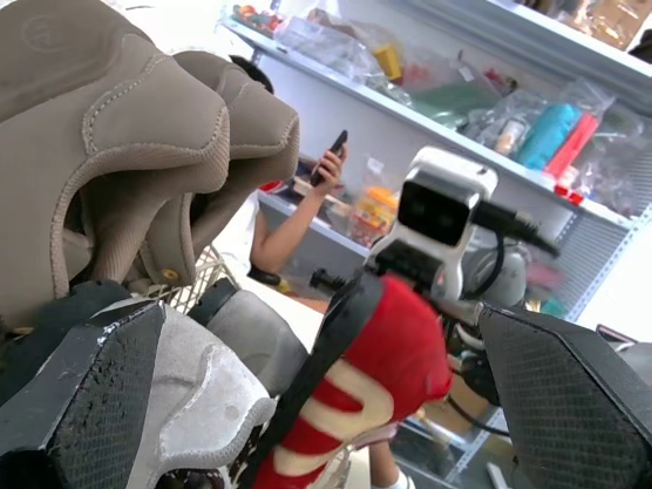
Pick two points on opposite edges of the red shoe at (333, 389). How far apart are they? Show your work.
True span ≈ 10.7 cm
Edge pixels: (247, 459), (433, 310)
Span in the image = sqrt((433 - 247)^2 + (459 - 310)^2) = 238 px
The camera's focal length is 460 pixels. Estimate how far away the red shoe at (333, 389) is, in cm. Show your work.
Distance from the camera = focal length * true span / span in the image = 460 * 10.7 / 238 = 20.7 cm
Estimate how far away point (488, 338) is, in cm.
10.0
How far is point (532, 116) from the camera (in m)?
1.416
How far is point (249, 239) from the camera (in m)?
1.198
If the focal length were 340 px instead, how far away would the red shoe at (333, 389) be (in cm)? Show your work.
Distance from the camera = focal length * true span / span in the image = 340 * 10.7 / 238 = 15.3 cm
